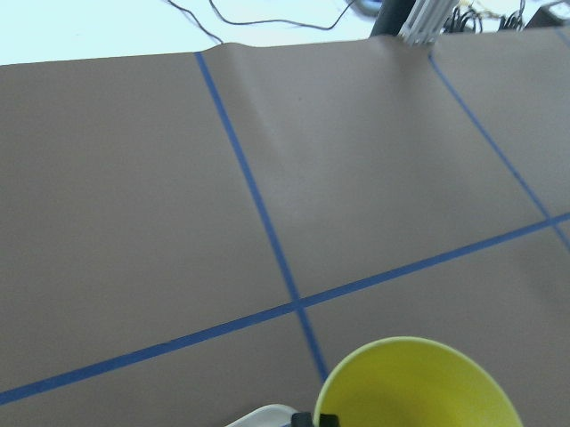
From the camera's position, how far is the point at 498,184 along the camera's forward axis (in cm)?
59.9

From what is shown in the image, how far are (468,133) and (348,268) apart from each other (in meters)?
0.334

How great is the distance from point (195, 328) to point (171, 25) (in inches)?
24.83

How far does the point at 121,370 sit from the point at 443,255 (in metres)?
0.378

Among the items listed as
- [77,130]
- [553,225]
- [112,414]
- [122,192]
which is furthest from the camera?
[553,225]

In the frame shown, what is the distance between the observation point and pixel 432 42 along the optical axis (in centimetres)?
74.6

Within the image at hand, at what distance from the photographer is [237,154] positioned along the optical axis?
1.700 ft

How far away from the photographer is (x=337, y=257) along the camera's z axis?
472 millimetres

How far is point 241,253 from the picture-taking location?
0.446 meters

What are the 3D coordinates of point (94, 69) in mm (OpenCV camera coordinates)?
(-248, -191, 539)

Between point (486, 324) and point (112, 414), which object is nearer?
point (112, 414)

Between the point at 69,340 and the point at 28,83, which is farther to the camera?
the point at 28,83

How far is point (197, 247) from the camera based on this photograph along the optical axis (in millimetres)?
438

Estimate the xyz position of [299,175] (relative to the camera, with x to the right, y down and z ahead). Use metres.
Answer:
(0.018, -0.051, 0.523)

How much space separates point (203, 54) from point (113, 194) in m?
0.269

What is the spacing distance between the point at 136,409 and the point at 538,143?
2.260ft

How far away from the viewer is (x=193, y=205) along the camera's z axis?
18.30 inches

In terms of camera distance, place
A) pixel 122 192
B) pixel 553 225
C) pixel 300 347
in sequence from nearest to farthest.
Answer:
1. pixel 300 347
2. pixel 122 192
3. pixel 553 225

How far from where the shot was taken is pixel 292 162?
53.2 cm

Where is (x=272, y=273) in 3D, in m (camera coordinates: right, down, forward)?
(-0.013, 0.062, 0.442)

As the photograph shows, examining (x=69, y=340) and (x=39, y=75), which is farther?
(x=39, y=75)

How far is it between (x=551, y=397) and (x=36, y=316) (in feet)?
1.715

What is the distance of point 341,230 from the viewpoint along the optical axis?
49.2 cm
